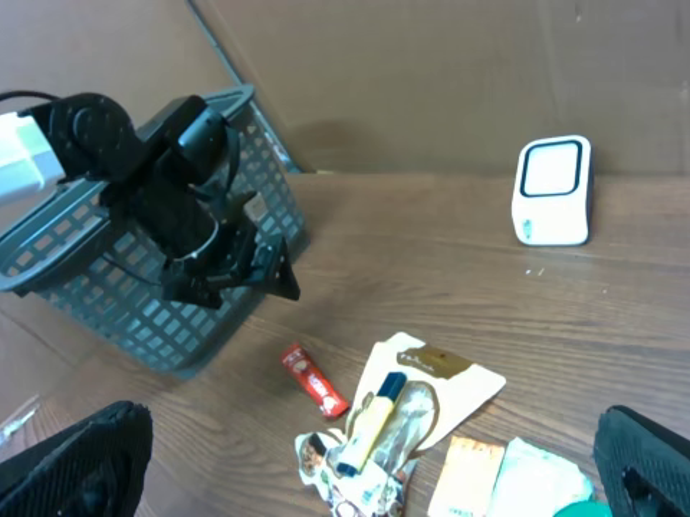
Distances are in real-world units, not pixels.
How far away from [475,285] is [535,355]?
0.447ft

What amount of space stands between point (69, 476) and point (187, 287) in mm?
420

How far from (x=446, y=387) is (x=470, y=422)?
43 mm

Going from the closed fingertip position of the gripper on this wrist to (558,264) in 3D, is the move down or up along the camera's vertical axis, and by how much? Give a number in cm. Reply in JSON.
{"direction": "up", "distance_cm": 2.6}

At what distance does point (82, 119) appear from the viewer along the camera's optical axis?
0.361m

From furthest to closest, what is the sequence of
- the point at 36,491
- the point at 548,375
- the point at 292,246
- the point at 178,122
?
the point at 292,246
the point at 548,375
the point at 178,122
the point at 36,491

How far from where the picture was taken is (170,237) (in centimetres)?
44.3

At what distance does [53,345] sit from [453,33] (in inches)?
34.57

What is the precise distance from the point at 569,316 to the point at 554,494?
204 millimetres

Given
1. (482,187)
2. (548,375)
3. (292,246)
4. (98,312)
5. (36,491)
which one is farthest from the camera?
(292,246)

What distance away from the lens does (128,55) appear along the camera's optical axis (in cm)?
91.6

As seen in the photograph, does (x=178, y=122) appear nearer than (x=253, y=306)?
Yes

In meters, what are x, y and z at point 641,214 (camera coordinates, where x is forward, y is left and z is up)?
(0.550, -0.368, 0.054)

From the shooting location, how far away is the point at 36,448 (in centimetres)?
7.4

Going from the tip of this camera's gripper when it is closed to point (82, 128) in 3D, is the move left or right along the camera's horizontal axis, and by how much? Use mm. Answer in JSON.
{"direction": "left", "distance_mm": 203}

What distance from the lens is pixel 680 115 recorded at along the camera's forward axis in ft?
1.698

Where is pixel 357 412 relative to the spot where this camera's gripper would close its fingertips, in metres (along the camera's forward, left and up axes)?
(0.408, -0.008, -0.132)

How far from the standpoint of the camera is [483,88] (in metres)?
0.662

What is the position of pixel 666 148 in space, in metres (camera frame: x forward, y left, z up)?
(0.556, -0.404, 0.138)

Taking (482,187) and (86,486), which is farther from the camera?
(482,187)

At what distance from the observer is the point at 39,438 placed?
0.808 meters

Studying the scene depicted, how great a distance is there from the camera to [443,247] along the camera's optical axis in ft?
2.231

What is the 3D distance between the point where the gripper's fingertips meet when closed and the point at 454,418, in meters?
0.398

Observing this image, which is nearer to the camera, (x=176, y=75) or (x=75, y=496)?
(x=75, y=496)

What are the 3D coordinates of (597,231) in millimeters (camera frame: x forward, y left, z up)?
(563, -317, 33)

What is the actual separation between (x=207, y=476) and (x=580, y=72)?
0.676m

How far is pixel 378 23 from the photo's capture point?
70.0cm
